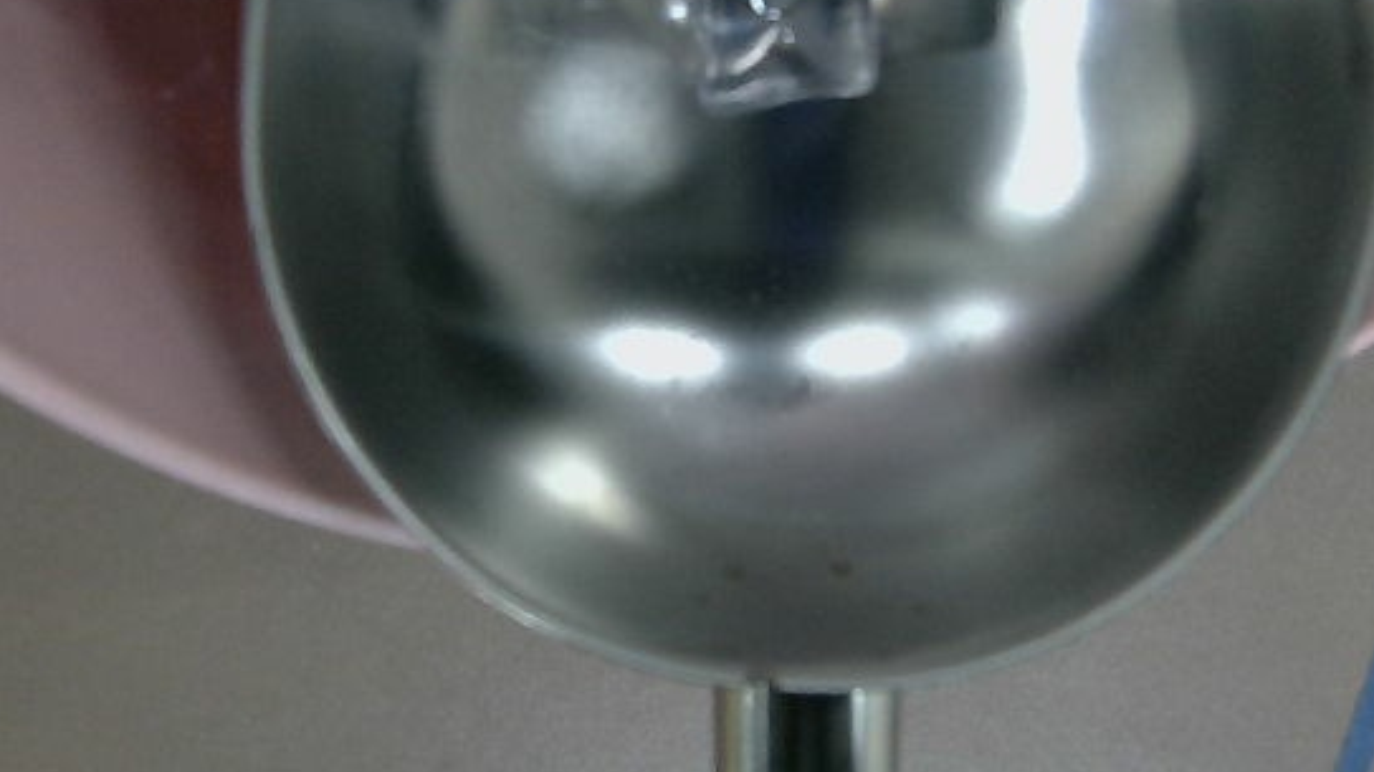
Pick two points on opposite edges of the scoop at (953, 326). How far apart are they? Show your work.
Physical size ~ 9.5 cm
Endpoints: (287, 326), (1344, 326)
Apparent size = 1344 - 287 = 1057 px
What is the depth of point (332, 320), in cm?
10.6
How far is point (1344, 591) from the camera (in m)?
0.255
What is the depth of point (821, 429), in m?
0.119
